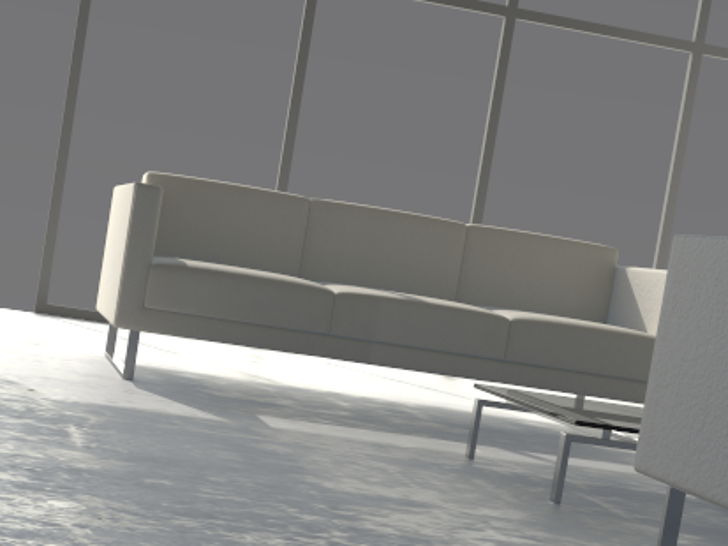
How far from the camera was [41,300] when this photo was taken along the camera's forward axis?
708cm

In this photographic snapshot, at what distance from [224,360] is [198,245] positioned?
93 centimetres

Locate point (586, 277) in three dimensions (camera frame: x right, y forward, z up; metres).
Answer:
(0.78, 5.61, -0.02)

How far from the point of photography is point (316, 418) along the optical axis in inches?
175

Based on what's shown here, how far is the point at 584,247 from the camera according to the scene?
5.61m

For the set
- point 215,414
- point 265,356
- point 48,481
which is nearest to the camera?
point 48,481

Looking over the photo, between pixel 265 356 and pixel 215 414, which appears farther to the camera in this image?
pixel 265 356

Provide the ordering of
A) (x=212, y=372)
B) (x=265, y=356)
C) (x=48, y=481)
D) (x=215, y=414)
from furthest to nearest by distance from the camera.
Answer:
(x=265, y=356), (x=212, y=372), (x=215, y=414), (x=48, y=481)

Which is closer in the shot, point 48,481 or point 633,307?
point 48,481

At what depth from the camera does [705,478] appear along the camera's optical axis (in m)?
2.60

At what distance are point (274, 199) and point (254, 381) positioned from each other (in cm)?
62

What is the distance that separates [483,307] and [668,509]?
2.48 meters

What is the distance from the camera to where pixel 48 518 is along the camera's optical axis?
2312mm

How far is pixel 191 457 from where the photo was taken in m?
3.23

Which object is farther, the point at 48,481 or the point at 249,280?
the point at 249,280

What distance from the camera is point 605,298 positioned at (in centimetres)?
564

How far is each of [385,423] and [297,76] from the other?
10.0ft

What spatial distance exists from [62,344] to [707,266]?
132 inches

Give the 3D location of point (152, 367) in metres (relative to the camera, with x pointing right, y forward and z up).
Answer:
(-0.72, 5.25, -0.32)

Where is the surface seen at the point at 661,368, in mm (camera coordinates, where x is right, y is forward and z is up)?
(531, 2830, -174)

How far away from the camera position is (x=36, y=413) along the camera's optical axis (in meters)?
3.53

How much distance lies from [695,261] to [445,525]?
0.65 m

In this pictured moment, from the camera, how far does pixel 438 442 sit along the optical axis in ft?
14.1
